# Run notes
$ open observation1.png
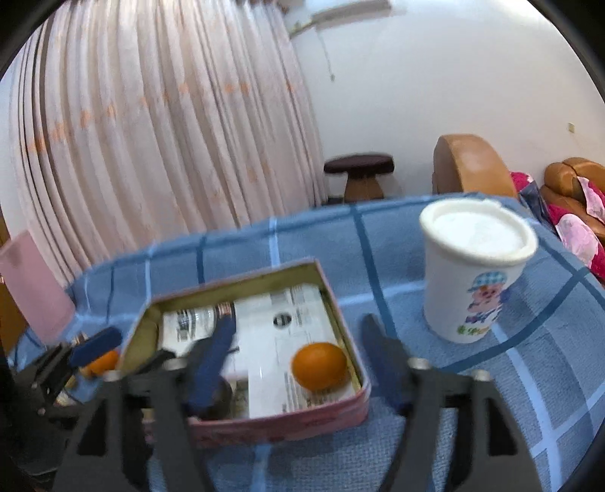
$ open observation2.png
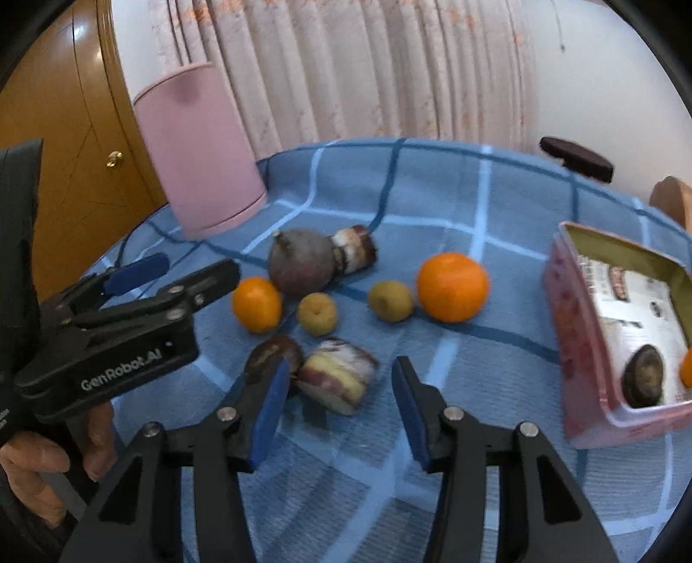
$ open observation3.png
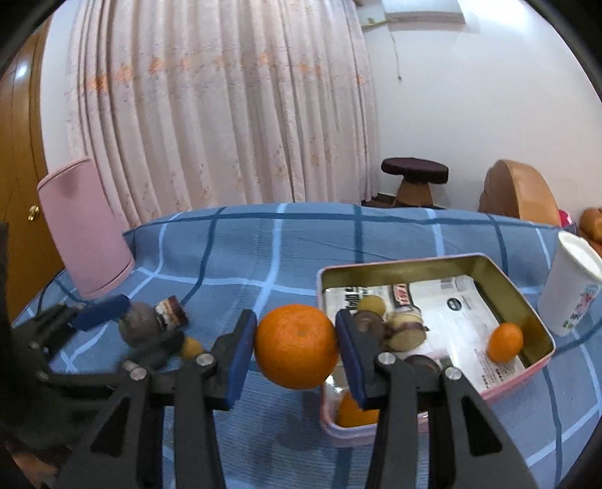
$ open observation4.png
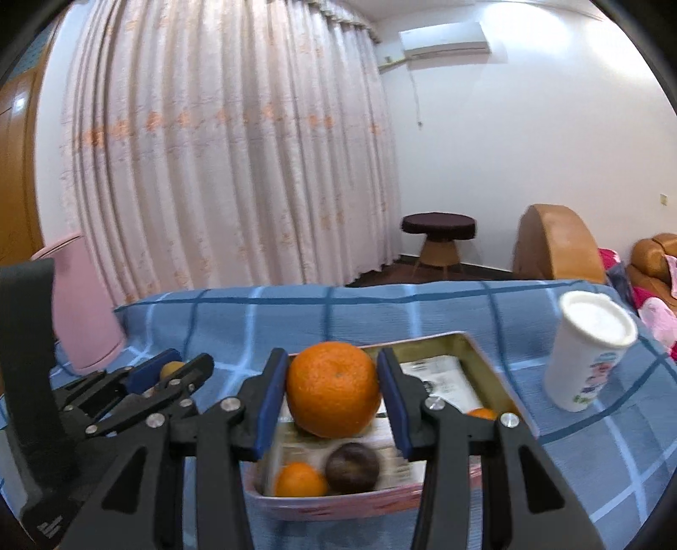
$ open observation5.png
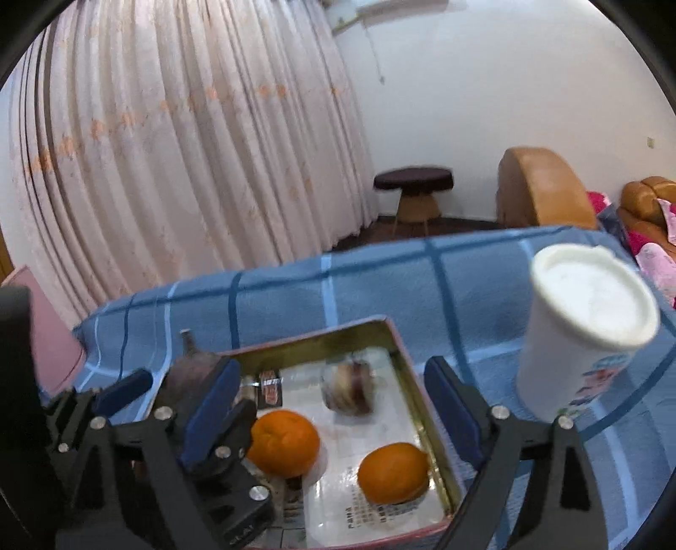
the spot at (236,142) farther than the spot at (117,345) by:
34 in
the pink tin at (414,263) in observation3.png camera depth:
8 in
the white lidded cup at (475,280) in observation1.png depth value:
4 in
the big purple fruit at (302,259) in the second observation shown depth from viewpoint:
7 in
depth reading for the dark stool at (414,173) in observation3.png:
63 in
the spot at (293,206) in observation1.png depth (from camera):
83 in
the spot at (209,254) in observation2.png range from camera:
11 in
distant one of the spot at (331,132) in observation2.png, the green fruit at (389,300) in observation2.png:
the spot at (331,132) in observation2.png
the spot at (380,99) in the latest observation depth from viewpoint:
72 in
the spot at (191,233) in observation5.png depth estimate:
43 in
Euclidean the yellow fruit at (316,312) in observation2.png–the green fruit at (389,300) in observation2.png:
2 in
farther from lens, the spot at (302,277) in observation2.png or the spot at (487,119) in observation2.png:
the spot at (487,119) in observation2.png
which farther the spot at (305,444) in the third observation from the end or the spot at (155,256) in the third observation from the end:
the spot at (155,256) in the third observation from the end
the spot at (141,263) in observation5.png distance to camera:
35 in
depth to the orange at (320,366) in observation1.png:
6 in
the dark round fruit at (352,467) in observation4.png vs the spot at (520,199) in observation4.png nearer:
the dark round fruit at (352,467) in observation4.png
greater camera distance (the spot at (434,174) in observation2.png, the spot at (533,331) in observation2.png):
the spot at (434,174) in observation2.png
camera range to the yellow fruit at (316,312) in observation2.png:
6 in
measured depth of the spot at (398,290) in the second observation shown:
6 in
